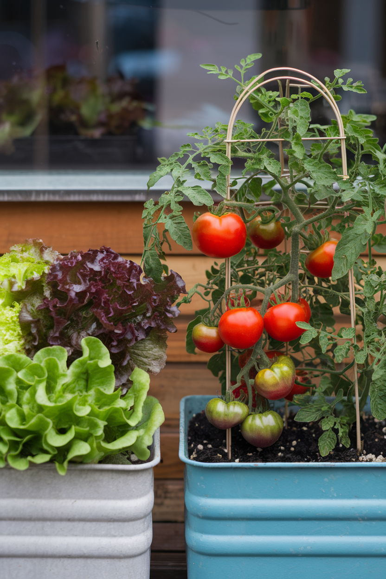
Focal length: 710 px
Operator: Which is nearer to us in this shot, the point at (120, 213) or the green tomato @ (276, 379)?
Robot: Should be the green tomato @ (276, 379).
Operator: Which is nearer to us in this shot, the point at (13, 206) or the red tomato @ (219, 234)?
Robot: Should be the red tomato @ (219, 234).
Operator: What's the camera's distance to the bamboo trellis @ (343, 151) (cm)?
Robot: About 97.0 cm.
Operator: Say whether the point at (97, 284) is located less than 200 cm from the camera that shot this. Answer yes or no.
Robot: Yes.
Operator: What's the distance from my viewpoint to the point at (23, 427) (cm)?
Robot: Maybe 85.0 cm.
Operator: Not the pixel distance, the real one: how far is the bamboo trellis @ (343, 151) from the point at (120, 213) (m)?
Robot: My estimate is 0.456 m.
